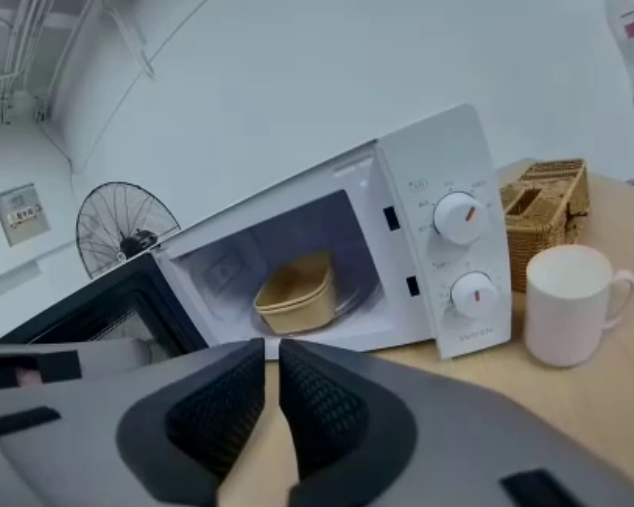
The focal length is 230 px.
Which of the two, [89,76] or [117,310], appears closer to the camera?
[117,310]

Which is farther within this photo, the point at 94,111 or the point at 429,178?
the point at 94,111

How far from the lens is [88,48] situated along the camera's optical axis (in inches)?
41.20

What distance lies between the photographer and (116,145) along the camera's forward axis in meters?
1.391

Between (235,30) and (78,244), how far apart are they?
160.6 cm

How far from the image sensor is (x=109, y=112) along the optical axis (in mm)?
1292

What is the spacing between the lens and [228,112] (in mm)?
1068

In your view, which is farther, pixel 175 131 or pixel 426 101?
pixel 175 131

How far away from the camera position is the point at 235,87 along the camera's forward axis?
1001 millimetres

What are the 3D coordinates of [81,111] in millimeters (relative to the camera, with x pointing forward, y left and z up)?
(1349, 2251, 1382)

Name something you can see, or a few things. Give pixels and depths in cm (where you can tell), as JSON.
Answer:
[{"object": "tan food container", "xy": [298, 291]}, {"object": "white mug", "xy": [574, 300]}, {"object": "white microwave", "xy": [427, 198], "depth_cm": 19.4}, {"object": "wicker box", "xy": [547, 198]}]

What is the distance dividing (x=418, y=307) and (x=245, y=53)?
1.323 m

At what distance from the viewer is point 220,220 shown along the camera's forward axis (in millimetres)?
276

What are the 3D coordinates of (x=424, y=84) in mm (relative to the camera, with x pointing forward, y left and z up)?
(799, -460, 660)

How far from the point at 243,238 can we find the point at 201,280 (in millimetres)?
185

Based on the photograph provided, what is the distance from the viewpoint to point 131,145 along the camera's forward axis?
133.8cm

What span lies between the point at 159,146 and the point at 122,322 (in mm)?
1516

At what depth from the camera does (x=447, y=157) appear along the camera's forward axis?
6.84 inches
